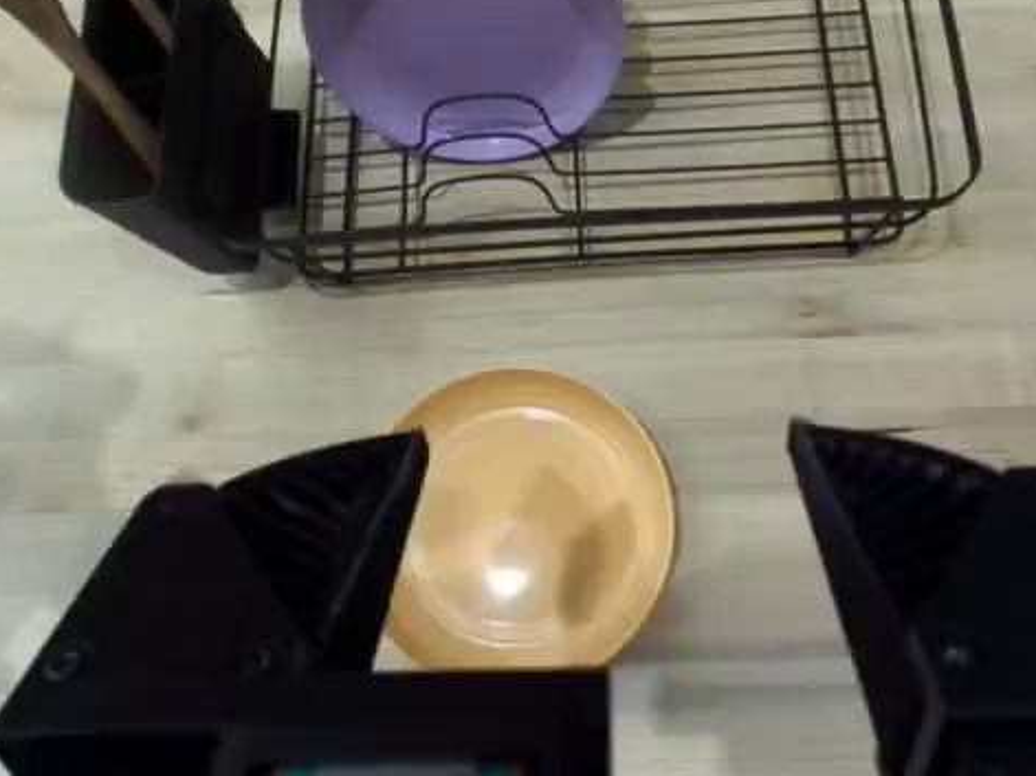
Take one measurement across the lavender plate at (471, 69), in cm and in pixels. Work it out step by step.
Actual size ≈ 16.9 cm
Edge pixels: (322, 73), (616, 73)
Size in pixels = 616 - 322 = 294 px
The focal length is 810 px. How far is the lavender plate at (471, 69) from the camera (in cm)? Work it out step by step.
Distance = focal length × actual size / size in pixels = 810 × 16.9 / 294 = 46.6 cm
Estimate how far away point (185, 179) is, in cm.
40.4
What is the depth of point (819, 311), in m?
0.486
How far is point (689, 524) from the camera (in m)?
0.455
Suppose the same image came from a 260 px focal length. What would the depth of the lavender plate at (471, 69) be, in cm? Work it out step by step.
Distance = focal length × actual size / size in pixels = 260 × 16.9 / 294 = 14.9 cm
